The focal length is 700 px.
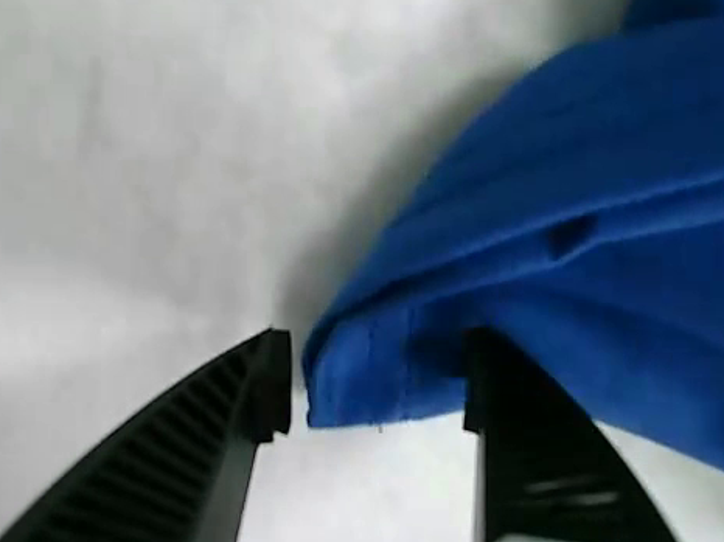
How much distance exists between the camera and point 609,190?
9.4 centimetres

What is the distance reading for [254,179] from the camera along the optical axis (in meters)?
0.126

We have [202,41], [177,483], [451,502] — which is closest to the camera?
[177,483]

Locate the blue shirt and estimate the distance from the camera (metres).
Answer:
[364,378], 0.133 metres

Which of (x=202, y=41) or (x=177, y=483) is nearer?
(x=177, y=483)

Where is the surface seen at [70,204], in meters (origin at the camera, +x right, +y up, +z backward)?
(-0.053, 0.012, -0.125)

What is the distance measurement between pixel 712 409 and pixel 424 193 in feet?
0.200

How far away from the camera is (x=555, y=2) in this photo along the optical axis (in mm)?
119

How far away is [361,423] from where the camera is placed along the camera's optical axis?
0.135 meters

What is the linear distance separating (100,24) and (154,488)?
0.077 m

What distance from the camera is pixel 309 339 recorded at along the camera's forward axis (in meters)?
0.131

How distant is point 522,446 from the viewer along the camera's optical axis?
0.098m

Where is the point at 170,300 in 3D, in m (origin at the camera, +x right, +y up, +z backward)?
(-0.036, -0.006, -0.132)

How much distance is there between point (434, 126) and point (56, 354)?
84 mm

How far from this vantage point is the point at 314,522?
0.148m

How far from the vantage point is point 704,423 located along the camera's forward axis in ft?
0.409

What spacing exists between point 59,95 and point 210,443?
66 mm

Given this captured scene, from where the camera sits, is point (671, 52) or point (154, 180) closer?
point (671, 52)
